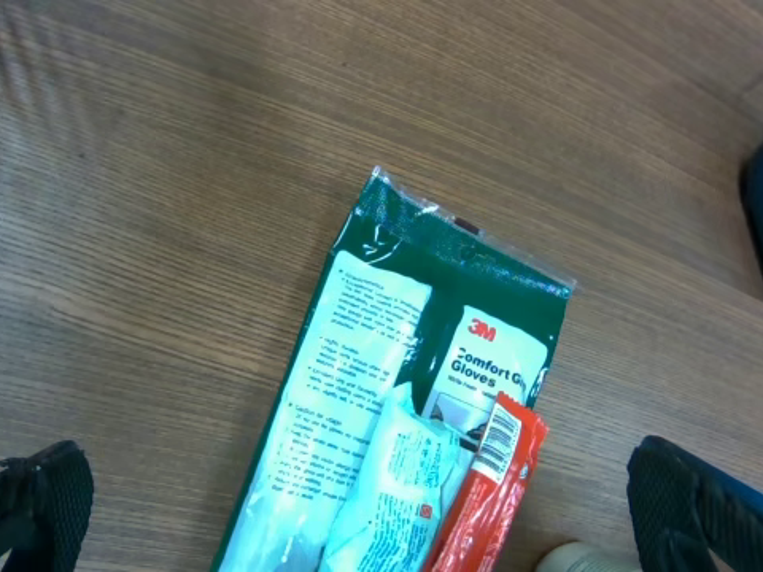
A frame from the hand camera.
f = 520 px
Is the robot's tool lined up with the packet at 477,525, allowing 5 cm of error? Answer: no
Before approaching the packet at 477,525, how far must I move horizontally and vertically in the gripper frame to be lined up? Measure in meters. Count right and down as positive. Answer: 0.050, 0.114
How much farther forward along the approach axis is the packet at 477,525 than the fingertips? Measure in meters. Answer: 0.080
